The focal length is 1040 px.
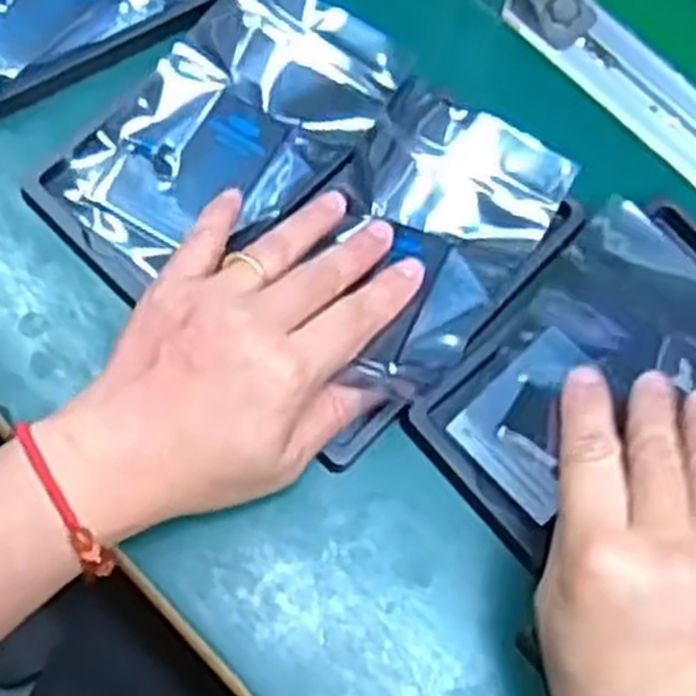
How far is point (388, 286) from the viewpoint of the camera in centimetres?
42.4

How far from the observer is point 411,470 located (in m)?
0.429

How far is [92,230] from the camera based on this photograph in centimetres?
44.5

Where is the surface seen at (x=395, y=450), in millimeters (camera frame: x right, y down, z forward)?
(19, 42, 429)

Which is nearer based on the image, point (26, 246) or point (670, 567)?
point (670, 567)

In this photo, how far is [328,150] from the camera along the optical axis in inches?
18.19

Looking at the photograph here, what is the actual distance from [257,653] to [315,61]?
9.98 inches

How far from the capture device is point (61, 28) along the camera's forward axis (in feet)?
1.540

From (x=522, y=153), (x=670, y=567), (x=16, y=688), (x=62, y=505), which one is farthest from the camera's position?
(x=16, y=688)

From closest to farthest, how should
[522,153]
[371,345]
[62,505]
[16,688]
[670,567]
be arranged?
[670,567], [62,505], [371,345], [522,153], [16,688]

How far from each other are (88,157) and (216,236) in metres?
0.081

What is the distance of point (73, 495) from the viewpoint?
0.368 meters

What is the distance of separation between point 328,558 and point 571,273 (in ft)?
0.528

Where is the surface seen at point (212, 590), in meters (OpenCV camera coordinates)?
(-0.053, 0.095, 0.408)

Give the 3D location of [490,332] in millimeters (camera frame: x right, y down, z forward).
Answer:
(60, -7, 443)

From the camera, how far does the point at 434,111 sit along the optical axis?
0.465m

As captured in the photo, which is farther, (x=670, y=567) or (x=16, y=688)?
(x=16, y=688)

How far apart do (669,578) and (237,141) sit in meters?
0.259

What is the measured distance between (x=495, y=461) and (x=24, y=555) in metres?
0.189

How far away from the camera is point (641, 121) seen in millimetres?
497

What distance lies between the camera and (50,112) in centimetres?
46.4

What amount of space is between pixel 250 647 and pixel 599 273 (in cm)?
21.5
